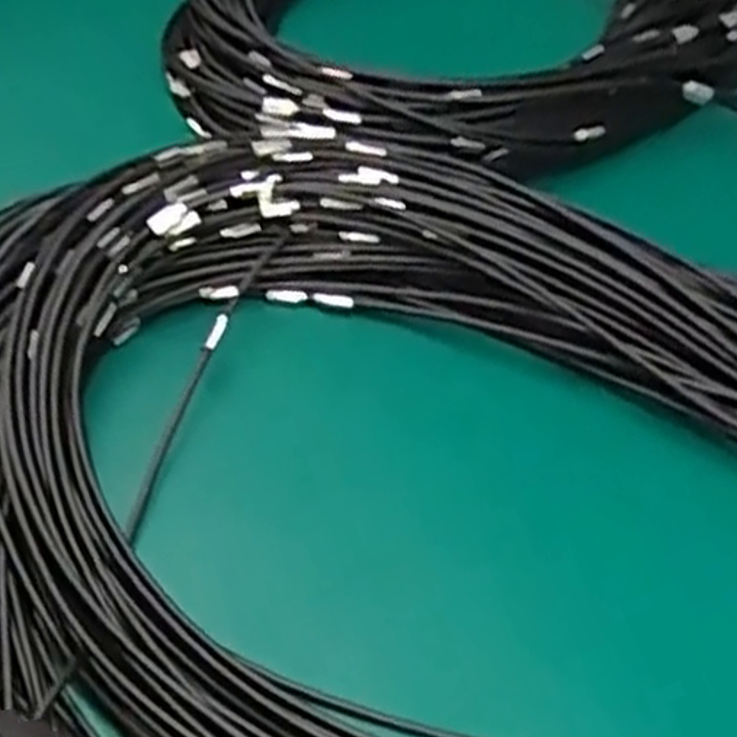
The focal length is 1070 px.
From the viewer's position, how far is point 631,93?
0.585 m

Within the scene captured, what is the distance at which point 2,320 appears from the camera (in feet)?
1.395

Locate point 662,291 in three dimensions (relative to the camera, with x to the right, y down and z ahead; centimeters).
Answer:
(12.3, -3.1, 47.5)

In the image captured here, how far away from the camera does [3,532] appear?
372mm

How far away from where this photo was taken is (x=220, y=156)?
48.1 cm

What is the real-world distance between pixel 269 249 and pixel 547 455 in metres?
0.153

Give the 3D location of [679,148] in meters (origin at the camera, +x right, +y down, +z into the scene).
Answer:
(0.163, -0.114, 0.603)

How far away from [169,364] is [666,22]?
36.1 centimetres

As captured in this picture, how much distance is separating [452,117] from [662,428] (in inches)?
7.18

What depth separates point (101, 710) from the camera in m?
0.343

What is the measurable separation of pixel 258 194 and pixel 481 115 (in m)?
0.133

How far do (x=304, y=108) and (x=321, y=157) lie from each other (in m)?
0.064

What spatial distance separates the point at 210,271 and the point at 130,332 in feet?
0.146

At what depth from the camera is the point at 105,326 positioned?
44.0 cm

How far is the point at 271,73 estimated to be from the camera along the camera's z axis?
55.4 cm

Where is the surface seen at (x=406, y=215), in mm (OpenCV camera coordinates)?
(15, -66, 489)

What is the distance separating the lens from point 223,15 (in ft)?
1.908

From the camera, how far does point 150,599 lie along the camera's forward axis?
1.191 ft
